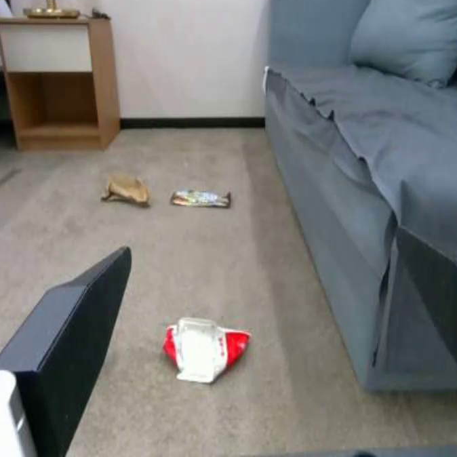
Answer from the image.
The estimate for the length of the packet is 13.9cm.
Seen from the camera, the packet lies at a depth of 60.7cm.
